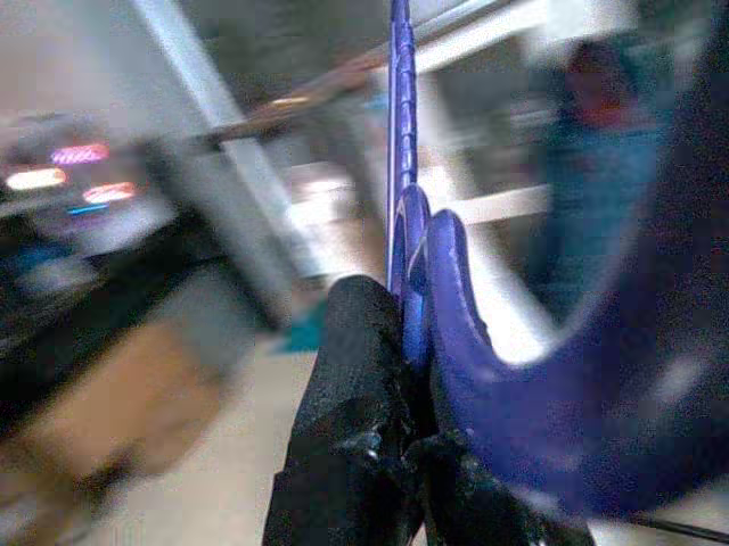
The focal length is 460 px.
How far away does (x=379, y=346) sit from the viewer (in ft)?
0.229

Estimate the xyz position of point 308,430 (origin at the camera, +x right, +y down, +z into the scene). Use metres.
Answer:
(-0.008, 0.021, 0.062)

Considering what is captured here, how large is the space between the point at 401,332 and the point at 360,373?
0.013m

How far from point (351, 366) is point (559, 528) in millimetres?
36

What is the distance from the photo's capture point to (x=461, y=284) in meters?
0.069

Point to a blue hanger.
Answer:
(501, 388)

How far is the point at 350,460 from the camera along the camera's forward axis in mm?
59

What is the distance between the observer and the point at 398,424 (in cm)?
6.4

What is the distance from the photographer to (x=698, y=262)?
0.048 metres

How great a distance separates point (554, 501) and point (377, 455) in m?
0.022

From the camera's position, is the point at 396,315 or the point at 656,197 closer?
the point at 656,197

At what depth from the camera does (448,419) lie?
6.7 cm

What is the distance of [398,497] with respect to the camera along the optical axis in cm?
6.3

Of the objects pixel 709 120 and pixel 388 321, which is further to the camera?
pixel 388 321

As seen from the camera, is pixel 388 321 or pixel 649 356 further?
pixel 388 321

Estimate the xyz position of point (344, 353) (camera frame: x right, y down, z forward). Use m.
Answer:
(-0.003, 0.012, 0.070)

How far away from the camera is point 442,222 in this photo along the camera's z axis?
2.80 inches
